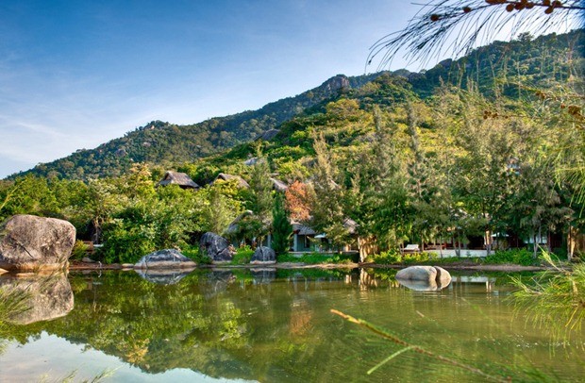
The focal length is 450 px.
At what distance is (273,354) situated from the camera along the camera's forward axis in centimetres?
653

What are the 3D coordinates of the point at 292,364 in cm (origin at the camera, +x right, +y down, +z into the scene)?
(1, 232, 597)

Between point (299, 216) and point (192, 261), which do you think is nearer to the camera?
point (192, 261)

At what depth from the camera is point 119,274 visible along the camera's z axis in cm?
2036

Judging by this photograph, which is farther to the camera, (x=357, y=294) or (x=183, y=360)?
(x=357, y=294)

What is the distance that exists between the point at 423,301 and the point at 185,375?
632 cm

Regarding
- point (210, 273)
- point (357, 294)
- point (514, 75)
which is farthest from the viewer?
point (210, 273)

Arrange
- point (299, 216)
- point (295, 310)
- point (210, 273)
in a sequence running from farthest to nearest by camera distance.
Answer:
point (299, 216) > point (210, 273) > point (295, 310)

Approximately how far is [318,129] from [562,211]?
34.9 metres

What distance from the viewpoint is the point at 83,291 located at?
14.1m

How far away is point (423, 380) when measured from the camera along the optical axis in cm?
486

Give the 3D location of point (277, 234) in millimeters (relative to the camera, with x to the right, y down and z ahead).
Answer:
(-797, 2338, 24281)

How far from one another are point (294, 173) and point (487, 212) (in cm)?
1716

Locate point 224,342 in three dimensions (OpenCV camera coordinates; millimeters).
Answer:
(-1107, 2450, 7211)

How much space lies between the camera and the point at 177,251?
24141mm

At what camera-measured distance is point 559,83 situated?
231cm

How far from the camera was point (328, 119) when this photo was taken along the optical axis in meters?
54.1

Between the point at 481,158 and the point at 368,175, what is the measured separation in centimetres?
600

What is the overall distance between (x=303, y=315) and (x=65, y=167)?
67.4m

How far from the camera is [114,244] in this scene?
24172mm

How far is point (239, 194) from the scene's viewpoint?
34.3 m

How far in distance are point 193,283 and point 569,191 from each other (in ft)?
46.4

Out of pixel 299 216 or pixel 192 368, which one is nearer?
pixel 192 368
